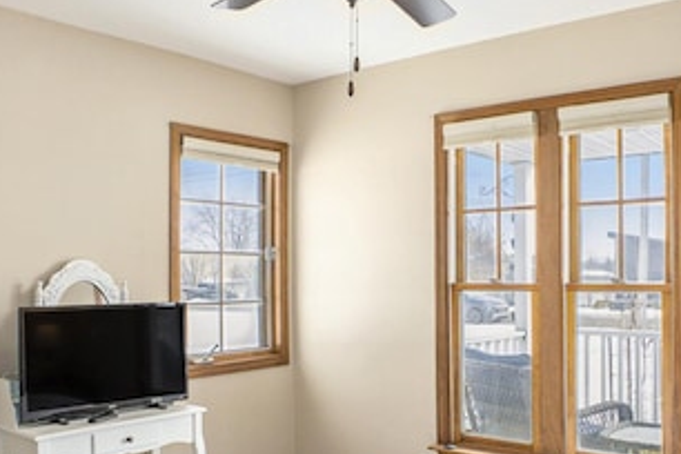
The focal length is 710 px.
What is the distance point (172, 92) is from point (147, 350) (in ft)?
4.89

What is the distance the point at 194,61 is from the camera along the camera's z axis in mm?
4387

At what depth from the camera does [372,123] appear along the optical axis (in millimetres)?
4429

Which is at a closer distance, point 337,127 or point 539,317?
point 539,317

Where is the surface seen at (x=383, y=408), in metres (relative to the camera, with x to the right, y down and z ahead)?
(0.27, 1.10, 4.24)

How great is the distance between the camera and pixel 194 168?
445 cm

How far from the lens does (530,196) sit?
148 inches

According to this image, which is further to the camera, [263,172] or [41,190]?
[263,172]

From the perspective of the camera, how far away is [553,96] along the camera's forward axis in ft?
11.8

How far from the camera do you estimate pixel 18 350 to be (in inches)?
132

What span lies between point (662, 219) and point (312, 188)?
2.26 metres

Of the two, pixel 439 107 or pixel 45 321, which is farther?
pixel 439 107

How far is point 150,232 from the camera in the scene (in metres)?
4.12

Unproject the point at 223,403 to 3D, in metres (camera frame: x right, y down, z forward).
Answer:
(-0.68, 1.06, 4.34)

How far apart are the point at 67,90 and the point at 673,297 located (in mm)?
3127

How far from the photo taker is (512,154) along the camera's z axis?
3.85 m

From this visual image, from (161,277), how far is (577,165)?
2.34m

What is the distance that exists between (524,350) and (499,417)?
41 centimetres

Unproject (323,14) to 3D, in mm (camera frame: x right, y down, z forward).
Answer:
(-57, -1009, 3565)

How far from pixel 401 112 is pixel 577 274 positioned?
145 cm

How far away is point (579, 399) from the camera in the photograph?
3515 millimetres
